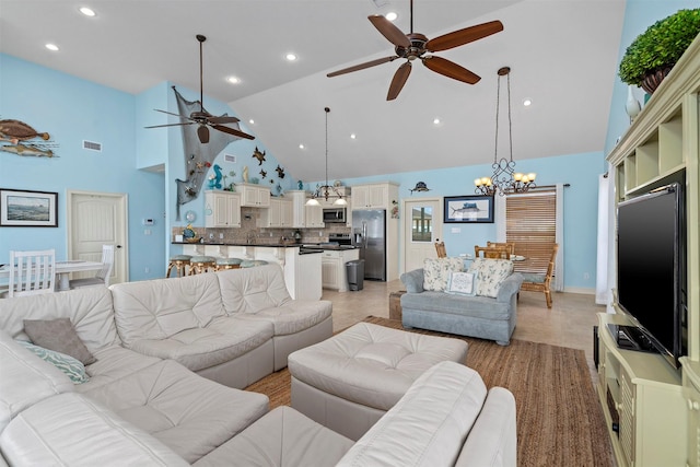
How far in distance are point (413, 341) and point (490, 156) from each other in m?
5.34

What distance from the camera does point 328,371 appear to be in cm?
190

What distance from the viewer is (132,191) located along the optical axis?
616 centimetres

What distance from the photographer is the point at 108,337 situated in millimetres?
2160

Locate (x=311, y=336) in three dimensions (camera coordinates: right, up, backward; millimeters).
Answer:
(-370, -981, -3066)

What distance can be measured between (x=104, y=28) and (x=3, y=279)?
3320mm

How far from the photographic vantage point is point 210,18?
388 centimetres

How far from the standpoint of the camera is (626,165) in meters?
2.23

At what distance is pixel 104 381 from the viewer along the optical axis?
5.51ft

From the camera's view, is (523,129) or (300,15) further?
(523,129)

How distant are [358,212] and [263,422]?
6508mm

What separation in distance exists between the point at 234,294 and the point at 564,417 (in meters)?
2.73

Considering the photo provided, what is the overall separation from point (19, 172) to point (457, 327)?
6.62 meters

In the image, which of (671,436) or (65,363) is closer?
(671,436)

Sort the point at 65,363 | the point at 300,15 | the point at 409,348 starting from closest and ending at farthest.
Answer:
the point at 65,363, the point at 409,348, the point at 300,15

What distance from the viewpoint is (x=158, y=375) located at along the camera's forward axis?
1.71 metres

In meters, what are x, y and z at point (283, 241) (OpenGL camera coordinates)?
(-1.78, -0.21, -8.66)

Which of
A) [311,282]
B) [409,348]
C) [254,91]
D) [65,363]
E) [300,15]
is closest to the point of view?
[65,363]

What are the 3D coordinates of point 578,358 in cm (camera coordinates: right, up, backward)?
(218, -119, -307)

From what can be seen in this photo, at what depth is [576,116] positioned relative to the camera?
519 cm

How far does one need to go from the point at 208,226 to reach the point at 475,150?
5574 millimetres

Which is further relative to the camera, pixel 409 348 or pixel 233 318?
pixel 233 318

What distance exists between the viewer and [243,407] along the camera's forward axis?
1.43 m
